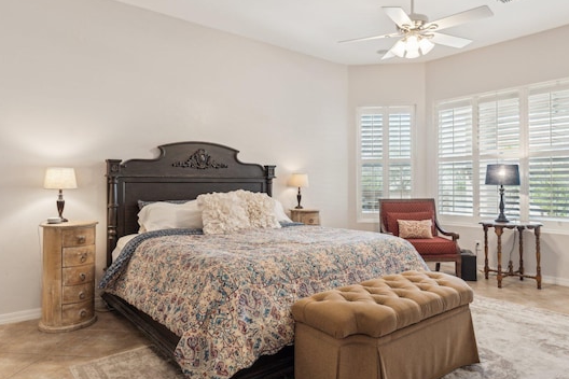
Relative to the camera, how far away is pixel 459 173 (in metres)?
5.71

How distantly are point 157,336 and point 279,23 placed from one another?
11.9 feet

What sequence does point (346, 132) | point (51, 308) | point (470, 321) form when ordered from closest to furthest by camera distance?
point (470, 321) → point (51, 308) → point (346, 132)

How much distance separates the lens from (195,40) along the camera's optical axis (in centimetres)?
457

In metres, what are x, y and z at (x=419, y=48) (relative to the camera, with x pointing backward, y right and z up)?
(-3.47, 1.21, 1.26)

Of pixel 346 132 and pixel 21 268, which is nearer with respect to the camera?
pixel 21 268

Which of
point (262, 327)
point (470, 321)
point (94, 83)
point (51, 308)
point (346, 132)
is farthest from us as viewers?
point (346, 132)

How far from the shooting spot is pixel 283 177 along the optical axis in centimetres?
546

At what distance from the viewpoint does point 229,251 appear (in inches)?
105

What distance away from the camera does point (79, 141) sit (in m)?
3.78

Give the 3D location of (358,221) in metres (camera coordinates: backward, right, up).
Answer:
(-6.11, 1.17, -0.50)

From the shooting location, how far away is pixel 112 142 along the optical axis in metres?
3.98

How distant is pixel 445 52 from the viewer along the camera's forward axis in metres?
5.57

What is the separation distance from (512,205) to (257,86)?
3.75 meters

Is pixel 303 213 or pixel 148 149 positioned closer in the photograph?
pixel 148 149

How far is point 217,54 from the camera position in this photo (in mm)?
4759

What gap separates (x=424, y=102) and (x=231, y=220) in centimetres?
396

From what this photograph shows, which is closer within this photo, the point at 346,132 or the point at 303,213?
the point at 303,213

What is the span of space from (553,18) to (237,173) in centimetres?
409

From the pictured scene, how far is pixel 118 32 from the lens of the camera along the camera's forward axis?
401cm

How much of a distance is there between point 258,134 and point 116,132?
1826 millimetres

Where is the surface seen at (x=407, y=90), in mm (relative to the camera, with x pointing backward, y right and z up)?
(-6040, 1927, 1542)

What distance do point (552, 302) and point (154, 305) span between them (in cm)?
391
